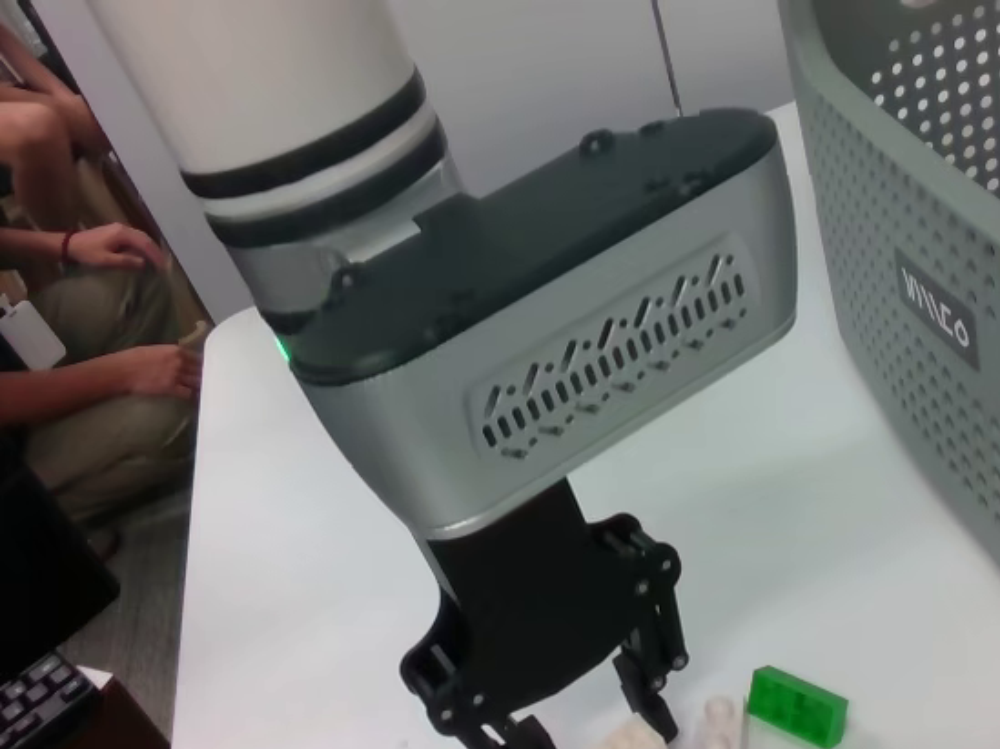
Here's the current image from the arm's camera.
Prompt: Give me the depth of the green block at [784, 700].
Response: 36.9 centimetres.

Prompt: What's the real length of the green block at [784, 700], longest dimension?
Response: 3.3 centimetres.

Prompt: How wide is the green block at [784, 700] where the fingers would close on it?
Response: 1.7 centimetres.

